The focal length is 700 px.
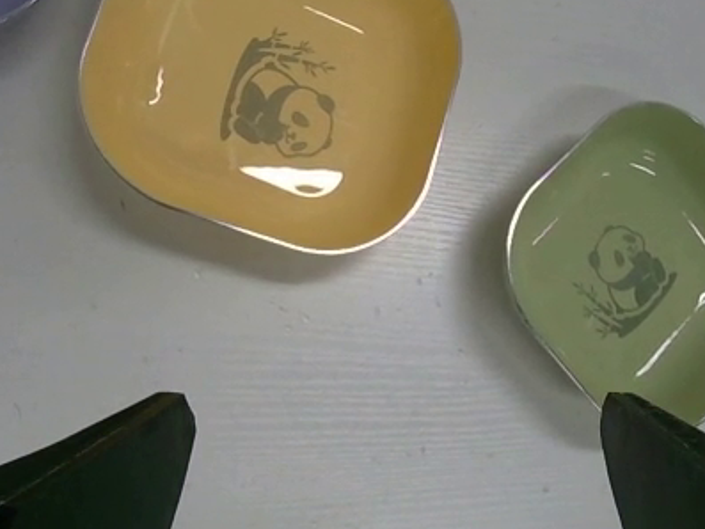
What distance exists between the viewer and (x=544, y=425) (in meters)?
0.330

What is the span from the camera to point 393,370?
1.040ft

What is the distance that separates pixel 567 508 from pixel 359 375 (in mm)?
126

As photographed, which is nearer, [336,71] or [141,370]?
[141,370]

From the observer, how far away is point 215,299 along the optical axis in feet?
0.999

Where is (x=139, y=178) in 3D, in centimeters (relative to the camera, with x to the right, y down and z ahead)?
(-8.3, -3.3, 28.6)

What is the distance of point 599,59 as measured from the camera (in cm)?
36.4

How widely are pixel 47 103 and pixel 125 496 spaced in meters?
0.226

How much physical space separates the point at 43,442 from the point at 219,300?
8.9 cm

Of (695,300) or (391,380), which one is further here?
(695,300)

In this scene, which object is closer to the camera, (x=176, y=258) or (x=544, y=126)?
(x=176, y=258)

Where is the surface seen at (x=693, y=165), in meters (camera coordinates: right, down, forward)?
(0.175, -0.051, 0.346)

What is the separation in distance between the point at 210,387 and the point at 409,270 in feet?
0.339

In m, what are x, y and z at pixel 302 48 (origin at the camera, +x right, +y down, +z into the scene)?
(-0.021, -0.096, 0.326)

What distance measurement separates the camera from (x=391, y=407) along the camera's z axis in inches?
12.38

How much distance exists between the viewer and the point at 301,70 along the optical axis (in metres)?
0.324

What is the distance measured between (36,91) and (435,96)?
165 millimetres

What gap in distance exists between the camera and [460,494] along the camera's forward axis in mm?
316

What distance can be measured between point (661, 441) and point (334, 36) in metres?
0.261

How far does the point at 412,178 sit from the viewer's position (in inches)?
12.04

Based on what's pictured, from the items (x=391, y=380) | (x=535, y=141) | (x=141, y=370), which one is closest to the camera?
(x=141, y=370)

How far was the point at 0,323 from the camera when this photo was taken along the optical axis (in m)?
0.286

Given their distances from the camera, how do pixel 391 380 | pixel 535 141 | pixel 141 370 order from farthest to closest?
1. pixel 535 141
2. pixel 391 380
3. pixel 141 370
